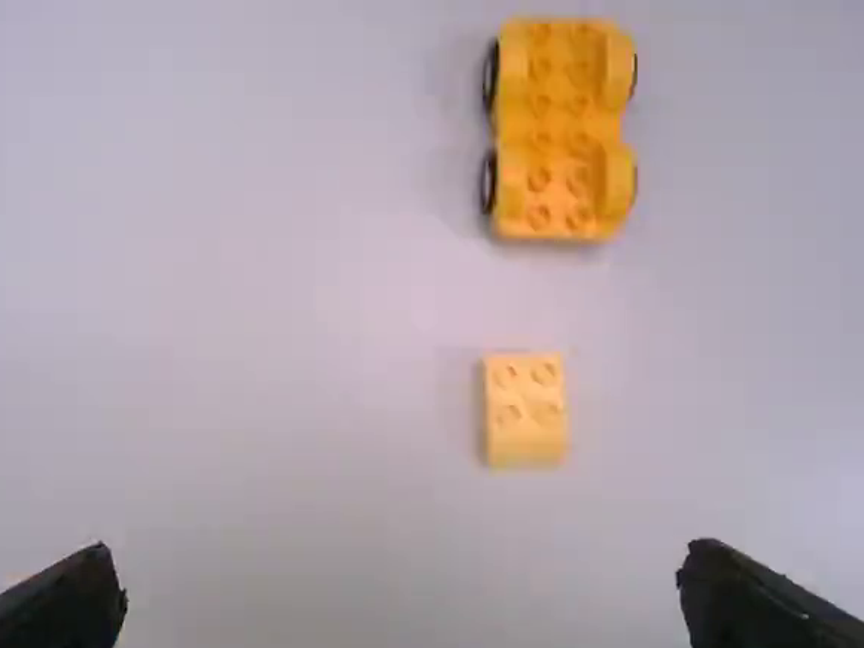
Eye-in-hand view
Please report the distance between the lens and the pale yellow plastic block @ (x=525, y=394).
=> It's 9.6in away.
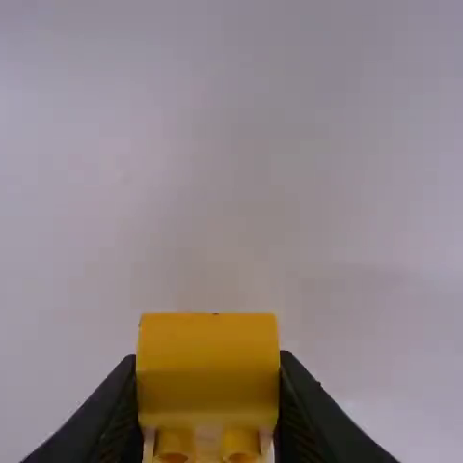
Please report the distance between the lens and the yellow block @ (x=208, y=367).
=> It's 3.2in away.
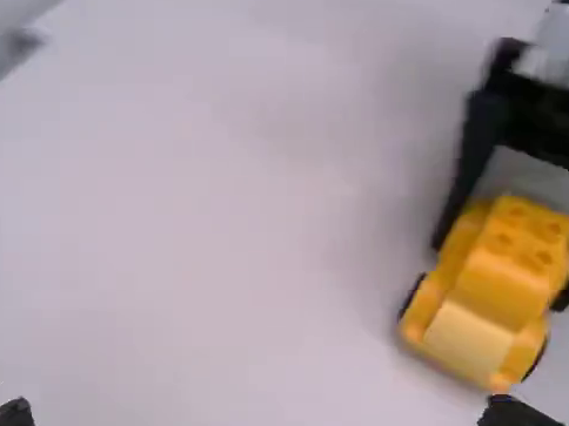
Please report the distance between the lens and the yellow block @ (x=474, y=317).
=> It's 7.7in away.
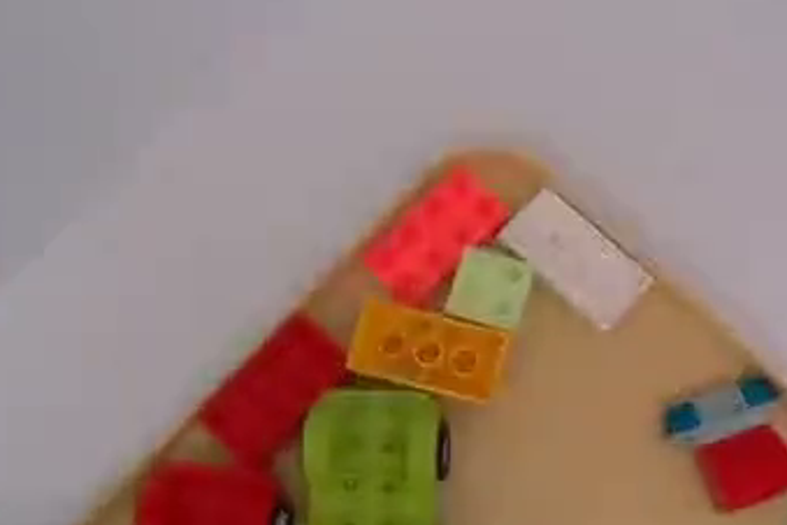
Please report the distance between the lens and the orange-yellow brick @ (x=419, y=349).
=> It's 15.5in away.
